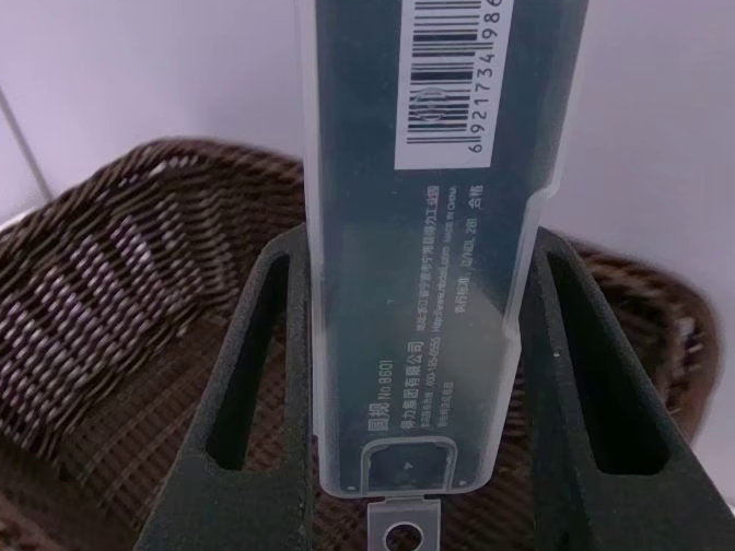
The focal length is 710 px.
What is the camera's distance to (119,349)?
1.239 ft

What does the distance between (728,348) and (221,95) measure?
25.8 cm

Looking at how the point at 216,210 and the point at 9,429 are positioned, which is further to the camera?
the point at 216,210

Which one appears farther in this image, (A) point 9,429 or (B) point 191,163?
(B) point 191,163

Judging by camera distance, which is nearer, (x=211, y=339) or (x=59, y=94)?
(x=211, y=339)

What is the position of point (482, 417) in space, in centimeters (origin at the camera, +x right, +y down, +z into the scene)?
(1.9, 2.4, 12.1)

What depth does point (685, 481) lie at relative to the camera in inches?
2.98

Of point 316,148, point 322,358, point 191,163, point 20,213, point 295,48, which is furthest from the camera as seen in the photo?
point 20,213

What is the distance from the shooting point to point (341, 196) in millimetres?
93

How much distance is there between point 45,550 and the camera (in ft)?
0.66

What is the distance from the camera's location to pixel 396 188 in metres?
0.09

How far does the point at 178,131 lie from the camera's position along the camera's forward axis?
409mm

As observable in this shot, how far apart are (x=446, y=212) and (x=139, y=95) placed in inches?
14.21

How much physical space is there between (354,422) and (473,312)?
2.9 centimetres

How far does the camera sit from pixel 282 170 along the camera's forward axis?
34.3cm

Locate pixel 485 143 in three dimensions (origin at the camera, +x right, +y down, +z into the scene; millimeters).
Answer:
(15, -16, 89)

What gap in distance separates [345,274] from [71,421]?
30.2 cm

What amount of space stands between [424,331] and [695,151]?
15.4 cm

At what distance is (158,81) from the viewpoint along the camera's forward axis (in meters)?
0.39

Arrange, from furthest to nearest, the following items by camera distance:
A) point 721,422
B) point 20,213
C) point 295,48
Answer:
point 20,213 → point 295,48 → point 721,422

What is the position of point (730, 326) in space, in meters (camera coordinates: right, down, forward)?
(0.125, 0.018, 0.248)

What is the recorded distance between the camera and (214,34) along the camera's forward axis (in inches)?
13.34

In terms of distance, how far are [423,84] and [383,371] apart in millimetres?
48
